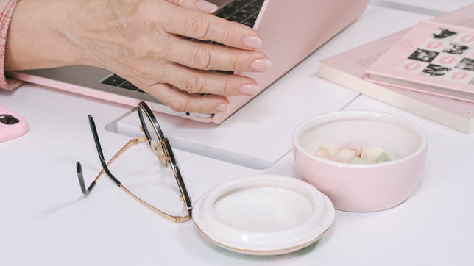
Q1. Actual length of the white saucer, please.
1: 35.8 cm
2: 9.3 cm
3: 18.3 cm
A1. 2: 9.3 cm

